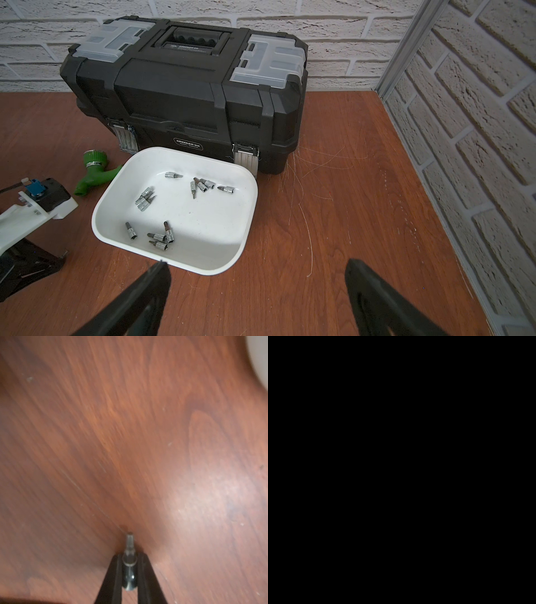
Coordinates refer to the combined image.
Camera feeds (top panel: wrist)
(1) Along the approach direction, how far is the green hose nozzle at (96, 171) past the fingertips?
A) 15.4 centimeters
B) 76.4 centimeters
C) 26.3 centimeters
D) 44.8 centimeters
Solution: C) 26.3 centimeters
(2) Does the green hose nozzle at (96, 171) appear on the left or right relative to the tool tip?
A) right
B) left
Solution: B) left
